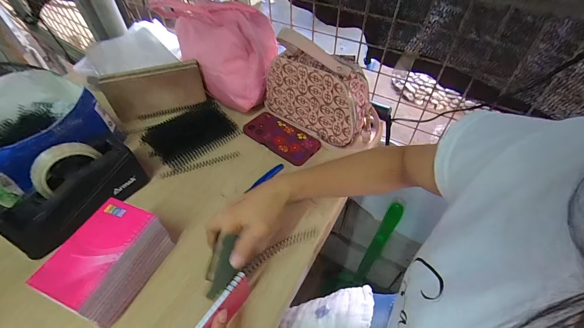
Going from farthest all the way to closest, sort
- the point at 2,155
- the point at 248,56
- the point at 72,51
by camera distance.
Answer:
the point at 72,51, the point at 248,56, the point at 2,155

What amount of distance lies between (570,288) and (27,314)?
609 millimetres

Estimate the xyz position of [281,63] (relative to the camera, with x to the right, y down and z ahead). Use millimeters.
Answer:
(-21, -196, 544)

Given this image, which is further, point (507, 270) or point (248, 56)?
point (248, 56)

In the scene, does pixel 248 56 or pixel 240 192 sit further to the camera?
pixel 248 56

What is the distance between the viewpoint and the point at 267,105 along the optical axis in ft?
2.18

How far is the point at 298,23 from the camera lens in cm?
64.7

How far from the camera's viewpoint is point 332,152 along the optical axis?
0.58m

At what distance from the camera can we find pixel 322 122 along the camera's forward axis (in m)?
0.58

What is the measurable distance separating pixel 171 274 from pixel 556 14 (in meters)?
0.70

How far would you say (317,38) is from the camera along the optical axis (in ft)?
2.07

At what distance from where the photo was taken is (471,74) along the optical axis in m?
0.53

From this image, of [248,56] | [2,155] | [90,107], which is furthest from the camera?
[248,56]

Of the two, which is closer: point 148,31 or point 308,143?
point 308,143

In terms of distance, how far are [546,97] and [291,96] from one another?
1.496 ft

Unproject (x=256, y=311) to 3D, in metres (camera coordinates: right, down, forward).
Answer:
(-0.049, 0.202, 0.381)

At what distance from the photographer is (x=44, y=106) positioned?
0.59m

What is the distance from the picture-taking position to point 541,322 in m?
0.17

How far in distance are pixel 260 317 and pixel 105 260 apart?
0.21 m

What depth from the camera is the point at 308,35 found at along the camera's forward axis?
663 mm

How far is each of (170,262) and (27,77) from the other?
1.604 feet

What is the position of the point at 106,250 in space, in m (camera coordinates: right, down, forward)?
(-0.234, 0.109, 0.352)

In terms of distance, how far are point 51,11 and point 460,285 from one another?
1652mm
